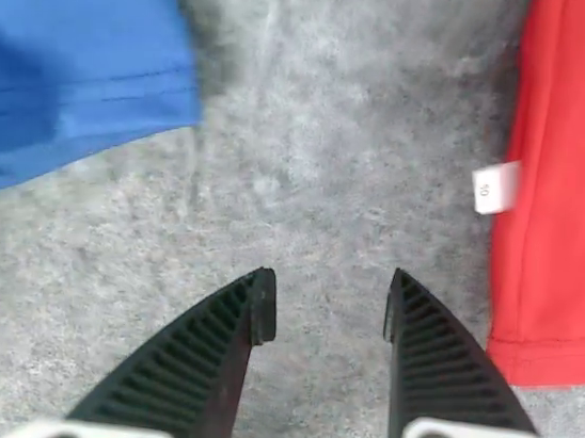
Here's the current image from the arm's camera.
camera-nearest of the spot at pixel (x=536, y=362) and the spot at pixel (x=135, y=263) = spot at pixel (x=536, y=362)
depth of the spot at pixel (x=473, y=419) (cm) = 8.0
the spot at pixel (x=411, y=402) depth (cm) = 8.5
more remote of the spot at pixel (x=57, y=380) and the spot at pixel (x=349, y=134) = spot at pixel (x=57, y=380)
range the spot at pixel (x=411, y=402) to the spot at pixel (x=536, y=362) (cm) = 11.1
